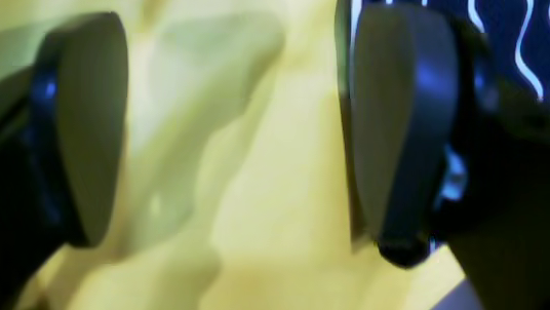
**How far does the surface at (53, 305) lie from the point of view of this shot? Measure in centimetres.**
12.7

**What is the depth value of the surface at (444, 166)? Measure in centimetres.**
8.7

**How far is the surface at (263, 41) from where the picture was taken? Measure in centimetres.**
13.4

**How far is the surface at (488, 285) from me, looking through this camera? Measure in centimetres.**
8.9

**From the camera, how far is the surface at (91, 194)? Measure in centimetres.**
9.3

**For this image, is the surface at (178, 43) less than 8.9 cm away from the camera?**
no

